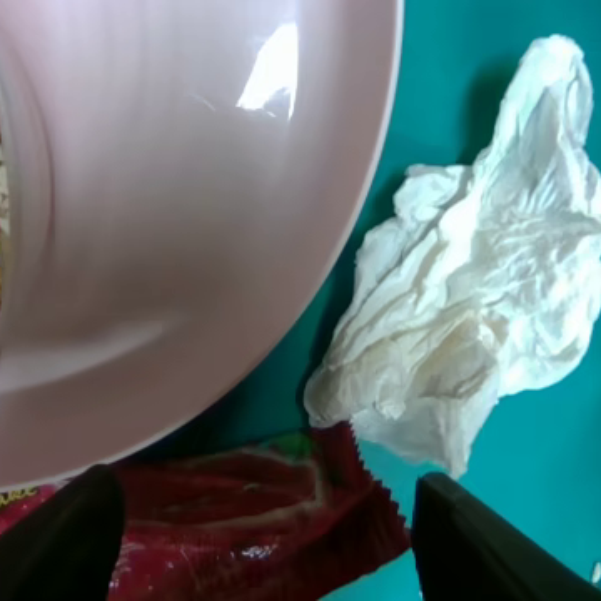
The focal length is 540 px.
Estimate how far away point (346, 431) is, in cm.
11.9
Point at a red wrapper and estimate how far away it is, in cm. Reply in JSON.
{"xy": [234, 499], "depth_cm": 11.0}
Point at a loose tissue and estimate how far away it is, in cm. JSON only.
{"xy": [488, 301], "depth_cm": 11.3}
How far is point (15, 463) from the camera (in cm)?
11.7
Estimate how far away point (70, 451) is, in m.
0.12
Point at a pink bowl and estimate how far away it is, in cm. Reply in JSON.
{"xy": [171, 217], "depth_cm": 12.0}
